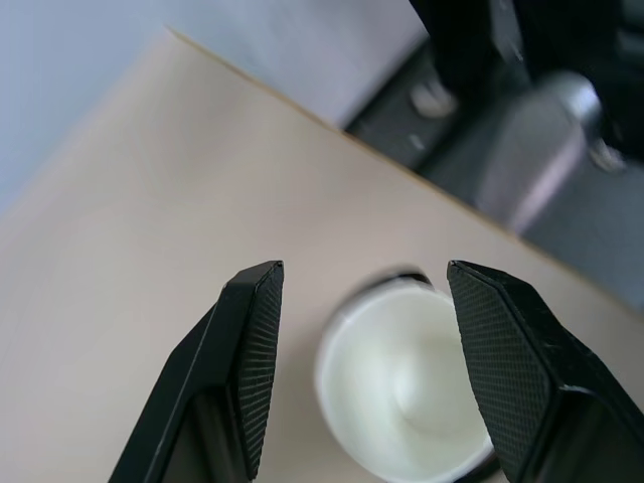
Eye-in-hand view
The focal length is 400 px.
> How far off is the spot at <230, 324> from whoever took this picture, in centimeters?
Close to 6.8 cm.
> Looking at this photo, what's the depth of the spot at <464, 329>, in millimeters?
Depth: 94 mm.
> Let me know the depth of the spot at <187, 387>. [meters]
Somewhere near 0.059 m.
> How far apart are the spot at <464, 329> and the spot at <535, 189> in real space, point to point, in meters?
Looks like 0.377 m.
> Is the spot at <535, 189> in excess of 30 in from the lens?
nope
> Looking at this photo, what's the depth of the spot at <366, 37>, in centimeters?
The depth is 90.7 cm.
